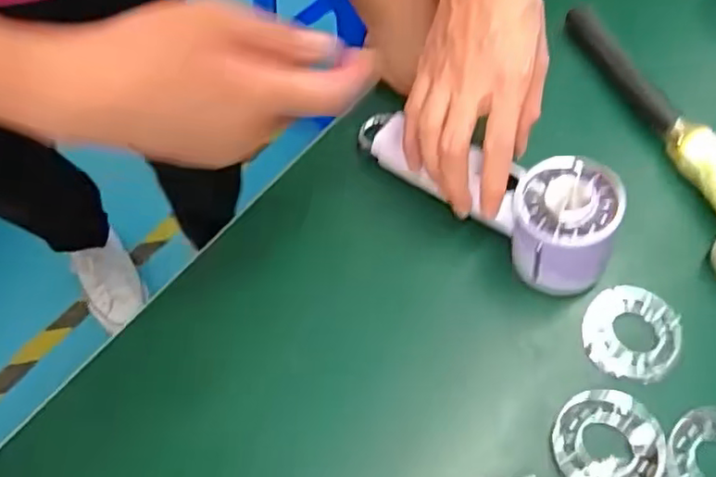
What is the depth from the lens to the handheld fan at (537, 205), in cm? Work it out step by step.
Edges: (359, 146), (625, 214)
Actual size parallel to the image plane ≈ 19.1 cm
Size in pixels = sqrt((625 - 359)^2 + (214 - 146)^2) = 275 px
Focal length ≈ 620 px
Distance from the camera = focal length * actual size / size in pixels = 620 * 19.1 / 275 = 43.1 cm
